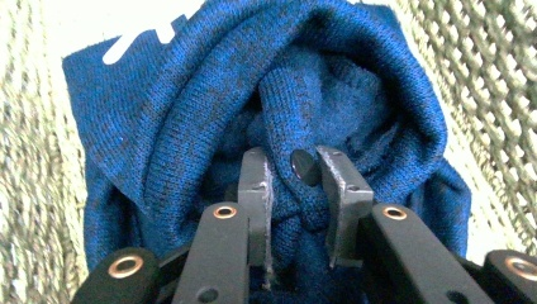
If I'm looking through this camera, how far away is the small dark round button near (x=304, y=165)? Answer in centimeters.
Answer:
9.2 centimeters
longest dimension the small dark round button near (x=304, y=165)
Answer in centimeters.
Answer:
1.3 centimeters
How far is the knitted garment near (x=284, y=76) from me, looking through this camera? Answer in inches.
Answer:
3.7 inches
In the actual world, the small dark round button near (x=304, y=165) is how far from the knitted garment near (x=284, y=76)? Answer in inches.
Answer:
1.2 inches
